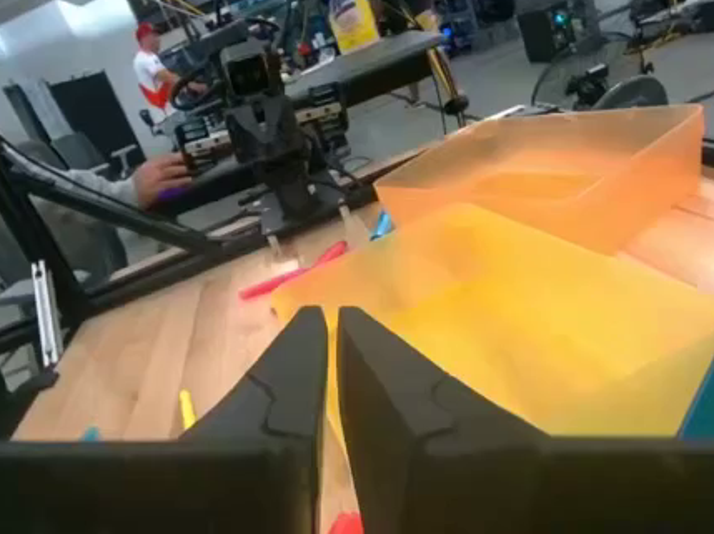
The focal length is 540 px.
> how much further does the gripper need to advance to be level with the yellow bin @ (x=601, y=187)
Approx. 29 cm
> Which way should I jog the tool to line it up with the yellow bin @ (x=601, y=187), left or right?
Right
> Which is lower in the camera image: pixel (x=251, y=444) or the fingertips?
Pixel (x=251, y=444)
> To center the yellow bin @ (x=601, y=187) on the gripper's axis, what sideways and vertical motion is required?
23 cm right, 5 cm down
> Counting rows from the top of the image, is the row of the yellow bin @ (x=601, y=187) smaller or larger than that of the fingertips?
Smaller
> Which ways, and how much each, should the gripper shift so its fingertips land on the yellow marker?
10 cm left, 25 cm down, 31 cm forward
